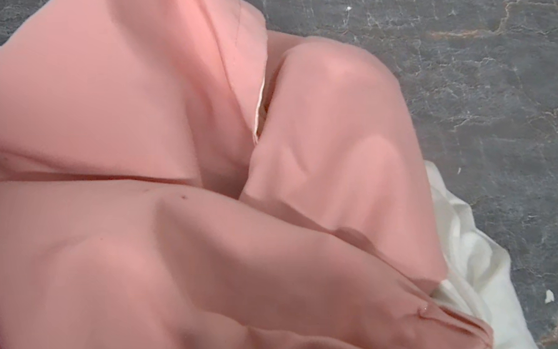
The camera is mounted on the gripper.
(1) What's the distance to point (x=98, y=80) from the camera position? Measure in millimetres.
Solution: The camera is 178 millimetres from point (x=98, y=80).
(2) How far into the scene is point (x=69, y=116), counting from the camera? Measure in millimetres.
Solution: Estimated at 176 millimetres.
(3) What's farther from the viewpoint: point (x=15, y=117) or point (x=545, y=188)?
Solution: Point (x=545, y=188) is farther.
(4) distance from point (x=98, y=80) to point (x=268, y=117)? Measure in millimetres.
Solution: 73 millimetres
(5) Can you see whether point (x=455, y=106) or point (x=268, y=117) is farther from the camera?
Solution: point (x=455, y=106)
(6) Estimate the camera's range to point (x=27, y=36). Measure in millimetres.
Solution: The camera is 179 millimetres from point (x=27, y=36).
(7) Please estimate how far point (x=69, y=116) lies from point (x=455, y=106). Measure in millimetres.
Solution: Roughly 321 millimetres.
